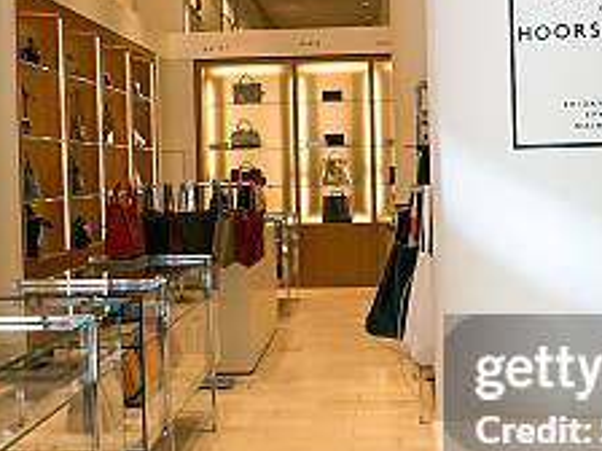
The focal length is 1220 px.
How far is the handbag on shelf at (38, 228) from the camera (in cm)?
843.8
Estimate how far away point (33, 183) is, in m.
8.289
